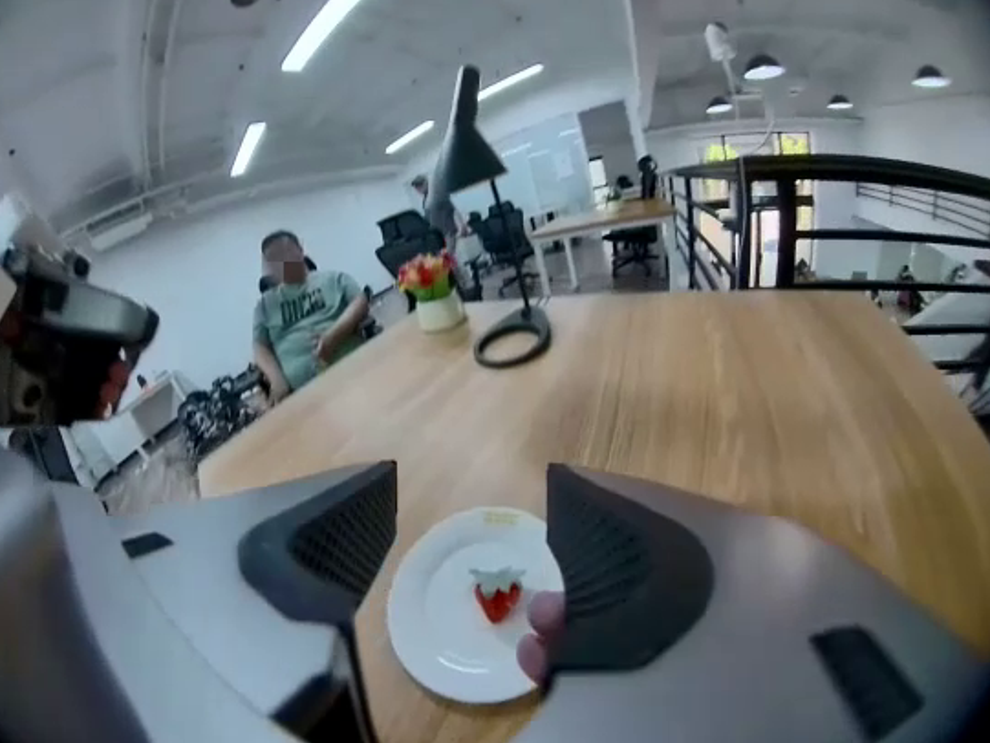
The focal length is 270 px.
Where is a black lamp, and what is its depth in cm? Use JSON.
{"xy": [469, 163], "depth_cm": 35.5}
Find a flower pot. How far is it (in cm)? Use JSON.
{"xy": [438, 315], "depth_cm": 68.3}
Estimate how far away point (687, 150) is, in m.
4.152
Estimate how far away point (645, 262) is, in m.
2.614
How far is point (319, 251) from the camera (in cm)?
485.0
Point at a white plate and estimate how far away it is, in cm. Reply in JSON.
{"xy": [482, 537], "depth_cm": 20.1}
